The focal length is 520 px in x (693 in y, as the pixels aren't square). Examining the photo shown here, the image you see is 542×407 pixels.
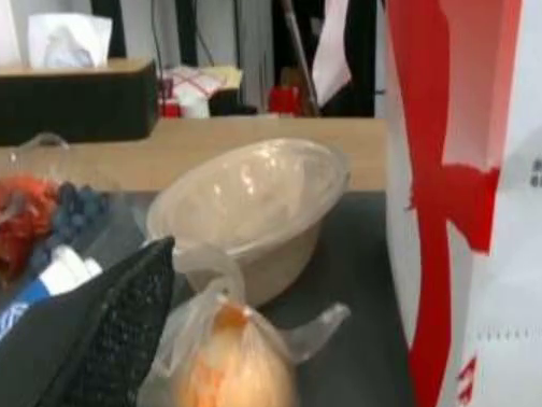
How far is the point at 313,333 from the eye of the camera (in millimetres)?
389

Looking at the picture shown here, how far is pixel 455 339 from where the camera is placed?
25.7cm

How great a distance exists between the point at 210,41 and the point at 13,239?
1.527 metres

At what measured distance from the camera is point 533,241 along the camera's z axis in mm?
229

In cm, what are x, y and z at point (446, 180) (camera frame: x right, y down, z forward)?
(9.0, -0.9, 25.9)

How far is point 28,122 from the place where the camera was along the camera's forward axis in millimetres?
827

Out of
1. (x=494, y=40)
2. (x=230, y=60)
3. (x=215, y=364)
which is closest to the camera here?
(x=494, y=40)

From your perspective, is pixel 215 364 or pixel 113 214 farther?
pixel 113 214

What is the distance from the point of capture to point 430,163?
280 mm

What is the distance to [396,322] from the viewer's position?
0.439 m

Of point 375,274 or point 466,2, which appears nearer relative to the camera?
point 466,2

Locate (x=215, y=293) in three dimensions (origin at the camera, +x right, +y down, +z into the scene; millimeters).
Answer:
(-33, 42, 329)

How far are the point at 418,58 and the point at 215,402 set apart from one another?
192 mm

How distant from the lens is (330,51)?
1.007 ft

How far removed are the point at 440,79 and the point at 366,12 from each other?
216.9cm

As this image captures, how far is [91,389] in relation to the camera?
90mm

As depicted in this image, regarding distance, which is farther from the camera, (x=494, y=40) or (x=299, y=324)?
(x=299, y=324)

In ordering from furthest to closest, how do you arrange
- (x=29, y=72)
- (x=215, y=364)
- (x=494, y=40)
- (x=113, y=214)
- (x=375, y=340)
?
(x=29, y=72) → (x=113, y=214) → (x=375, y=340) → (x=215, y=364) → (x=494, y=40)

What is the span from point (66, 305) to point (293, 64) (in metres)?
2.858

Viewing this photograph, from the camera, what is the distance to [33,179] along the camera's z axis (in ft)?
1.987

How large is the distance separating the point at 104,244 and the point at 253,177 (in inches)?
6.30

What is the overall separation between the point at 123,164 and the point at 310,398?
18.54 inches

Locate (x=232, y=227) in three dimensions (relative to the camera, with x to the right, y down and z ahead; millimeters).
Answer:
(-37, 19, 540)
